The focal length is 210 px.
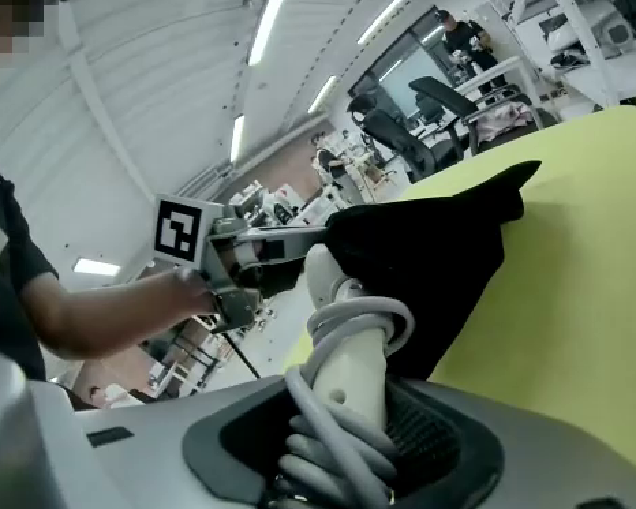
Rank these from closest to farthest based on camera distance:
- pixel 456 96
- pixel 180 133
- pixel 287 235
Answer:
pixel 287 235
pixel 456 96
pixel 180 133

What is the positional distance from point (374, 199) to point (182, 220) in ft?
12.151

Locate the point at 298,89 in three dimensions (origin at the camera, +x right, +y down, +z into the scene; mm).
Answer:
(-527, -3682, 4051)

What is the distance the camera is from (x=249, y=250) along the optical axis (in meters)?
0.206

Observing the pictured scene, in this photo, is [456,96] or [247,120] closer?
[456,96]

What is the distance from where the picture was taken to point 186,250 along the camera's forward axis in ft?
0.622

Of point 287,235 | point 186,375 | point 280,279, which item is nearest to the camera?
point 287,235

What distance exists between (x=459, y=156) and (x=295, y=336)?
224.1 centimetres

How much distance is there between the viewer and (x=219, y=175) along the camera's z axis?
4120 millimetres

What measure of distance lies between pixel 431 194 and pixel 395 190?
10.347ft

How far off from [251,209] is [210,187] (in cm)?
98.9

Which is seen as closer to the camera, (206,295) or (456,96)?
(206,295)

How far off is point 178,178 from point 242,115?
5.219 ft

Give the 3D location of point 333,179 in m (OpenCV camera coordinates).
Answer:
(0.232, -1.193, 3.209)

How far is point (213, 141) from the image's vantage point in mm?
3439

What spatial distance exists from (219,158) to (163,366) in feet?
14.212

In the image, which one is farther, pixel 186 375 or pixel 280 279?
pixel 186 375

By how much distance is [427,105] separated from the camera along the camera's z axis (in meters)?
4.028

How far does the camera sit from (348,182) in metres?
3.292

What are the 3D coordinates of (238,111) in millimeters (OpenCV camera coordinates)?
(-1375, -2400, 3096)

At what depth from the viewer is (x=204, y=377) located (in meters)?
3.613

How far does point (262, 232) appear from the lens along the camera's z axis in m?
0.209

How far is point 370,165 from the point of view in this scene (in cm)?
325.6
